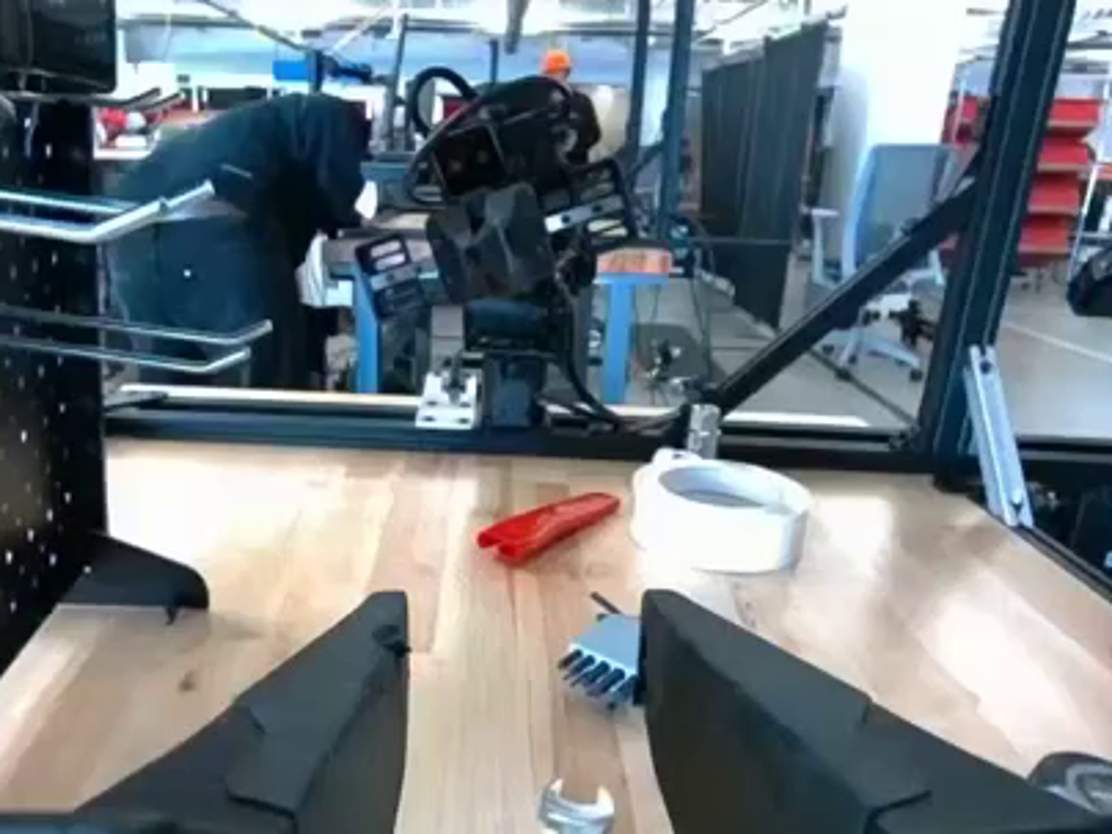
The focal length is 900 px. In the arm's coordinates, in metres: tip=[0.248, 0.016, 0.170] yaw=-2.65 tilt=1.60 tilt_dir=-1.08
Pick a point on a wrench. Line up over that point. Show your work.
Wrench: pixel (573, 818)
Where the gripper would land: below the image
Offset right in the image ≈ 0.036 m
Offset up in the image ≈ 0.185 m
Image right, in the arm's axes = (cos(yaw), sin(yaw)) = (cos(-2.65), sin(-2.65)) = (-0.882, -0.472)
Image up, in the arm's axes = (-sin(yaw), cos(yaw)) = (0.472, -0.882)
Move = offset right · image right + offset up · image up = 0.036 · (-0.882, -0.472) + 0.185 · (0.472, -0.882) = (0.056, -0.180) m
Goal = tip + move = (0.248, 0.016) + (0.056, -0.180) = (0.304, -0.164) m
Length of the move = √(0.056² + (-0.180)²) = 0.189 m
Lined up before moving (within 0.02 m)? 0.189 ≥ 0.02, so no
